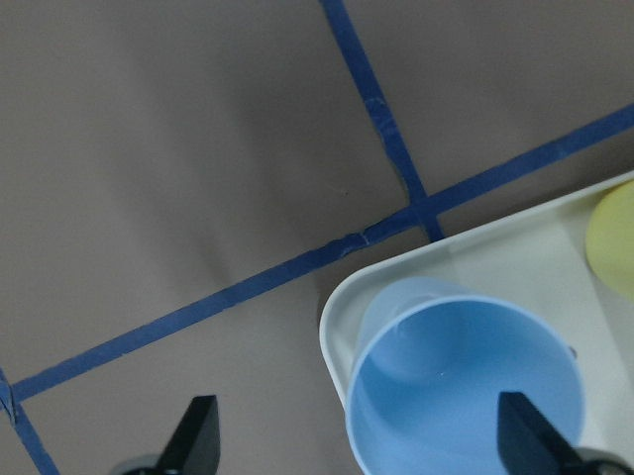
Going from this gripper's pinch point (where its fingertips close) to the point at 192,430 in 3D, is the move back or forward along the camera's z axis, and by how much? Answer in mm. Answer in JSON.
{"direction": "back", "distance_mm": 37}

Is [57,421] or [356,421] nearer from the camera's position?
[356,421]

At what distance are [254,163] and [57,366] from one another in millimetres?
145

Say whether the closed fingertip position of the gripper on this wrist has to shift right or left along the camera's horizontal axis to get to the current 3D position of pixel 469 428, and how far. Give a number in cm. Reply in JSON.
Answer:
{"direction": "right", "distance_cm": 4.9}

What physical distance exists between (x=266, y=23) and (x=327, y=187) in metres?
0.081

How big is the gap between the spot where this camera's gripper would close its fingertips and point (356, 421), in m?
0.012

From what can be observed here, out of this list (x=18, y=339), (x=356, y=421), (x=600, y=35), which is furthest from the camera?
(x=18, y=339)

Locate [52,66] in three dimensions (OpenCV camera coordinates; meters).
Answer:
(-0.127, -0.082, 0.218)

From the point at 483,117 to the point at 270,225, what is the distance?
11.4cm

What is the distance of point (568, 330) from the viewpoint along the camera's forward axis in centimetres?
22.3

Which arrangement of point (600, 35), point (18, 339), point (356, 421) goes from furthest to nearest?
1. point (18, 339)
2. point (600, 35)
3. point (356, 421)

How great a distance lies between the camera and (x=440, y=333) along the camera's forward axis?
221mm

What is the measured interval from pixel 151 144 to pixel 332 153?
0.087m

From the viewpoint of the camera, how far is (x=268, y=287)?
22.8cm

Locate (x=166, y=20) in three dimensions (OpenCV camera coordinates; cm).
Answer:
(-7.2, -10.3, 21.5)

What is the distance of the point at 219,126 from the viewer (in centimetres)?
22.0

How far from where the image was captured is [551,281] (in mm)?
220

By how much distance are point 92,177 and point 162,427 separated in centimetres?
13.2

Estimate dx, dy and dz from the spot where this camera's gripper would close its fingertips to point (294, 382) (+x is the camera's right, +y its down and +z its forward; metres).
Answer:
(-0.025, 0.015, 0.073)

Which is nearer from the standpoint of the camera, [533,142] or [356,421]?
[356,421]

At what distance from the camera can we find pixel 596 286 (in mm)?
220

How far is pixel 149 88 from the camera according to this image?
218mm

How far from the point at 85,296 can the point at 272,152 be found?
0.119 m

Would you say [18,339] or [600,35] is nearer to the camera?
[600,35]

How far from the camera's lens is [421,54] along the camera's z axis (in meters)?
0.215

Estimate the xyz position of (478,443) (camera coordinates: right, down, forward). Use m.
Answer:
(0.063, 0.081, 0.181)

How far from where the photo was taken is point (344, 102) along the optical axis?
0.218 metres
